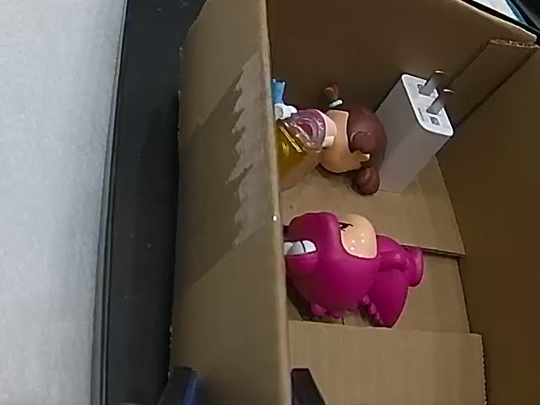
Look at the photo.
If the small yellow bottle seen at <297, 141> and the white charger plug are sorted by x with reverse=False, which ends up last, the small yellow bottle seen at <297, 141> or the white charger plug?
the white charger plug
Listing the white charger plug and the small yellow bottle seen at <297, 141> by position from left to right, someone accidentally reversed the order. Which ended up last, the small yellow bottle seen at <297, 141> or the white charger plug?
the small yellow bottle
